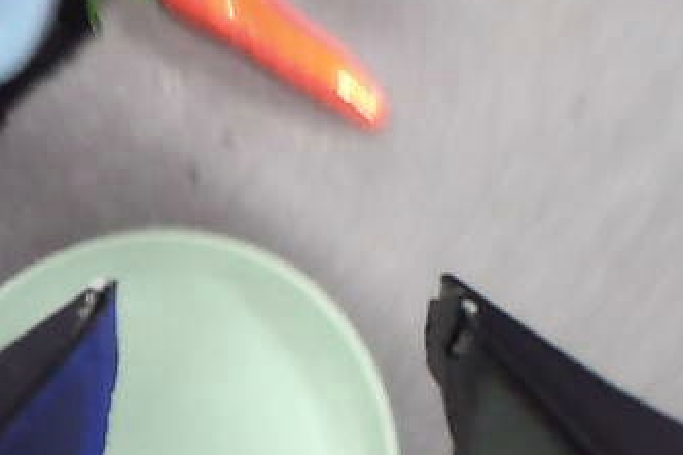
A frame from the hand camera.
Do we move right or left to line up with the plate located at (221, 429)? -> left
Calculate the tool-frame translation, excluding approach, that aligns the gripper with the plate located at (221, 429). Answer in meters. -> 0.023 m left / 0.177 m down
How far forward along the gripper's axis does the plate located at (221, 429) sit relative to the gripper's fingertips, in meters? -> 0.204 m
